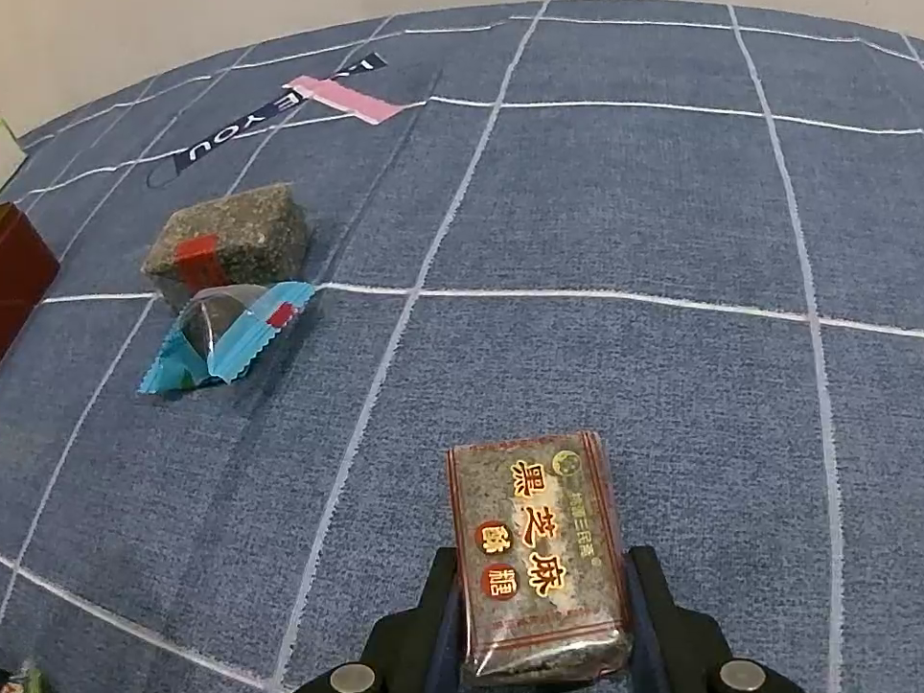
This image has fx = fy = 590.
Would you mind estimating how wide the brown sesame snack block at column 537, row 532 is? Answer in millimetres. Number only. 31
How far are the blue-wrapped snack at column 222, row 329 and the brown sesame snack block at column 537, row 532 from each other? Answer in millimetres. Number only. 114
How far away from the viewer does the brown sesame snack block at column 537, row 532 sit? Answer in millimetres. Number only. 112
